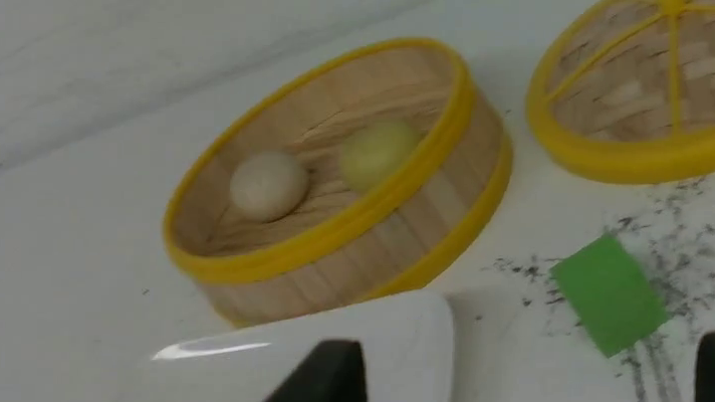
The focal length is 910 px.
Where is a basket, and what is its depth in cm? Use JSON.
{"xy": [356, 247], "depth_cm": 49.5}
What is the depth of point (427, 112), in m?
0.618
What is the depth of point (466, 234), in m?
0.527
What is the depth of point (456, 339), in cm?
47.1
